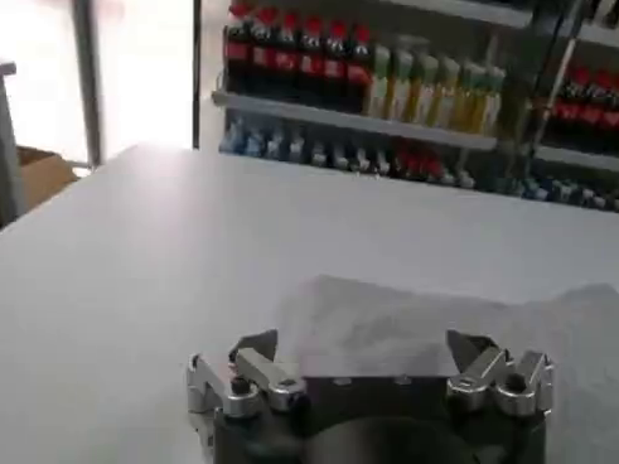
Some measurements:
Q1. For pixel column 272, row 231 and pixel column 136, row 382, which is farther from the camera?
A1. pixel column 272, row 231

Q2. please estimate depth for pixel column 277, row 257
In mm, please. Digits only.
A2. 355

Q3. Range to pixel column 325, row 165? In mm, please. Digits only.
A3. 1371

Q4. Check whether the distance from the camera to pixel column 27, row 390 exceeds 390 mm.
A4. no

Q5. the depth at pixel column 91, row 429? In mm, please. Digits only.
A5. 198

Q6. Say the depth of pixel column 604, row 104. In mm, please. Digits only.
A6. 1253

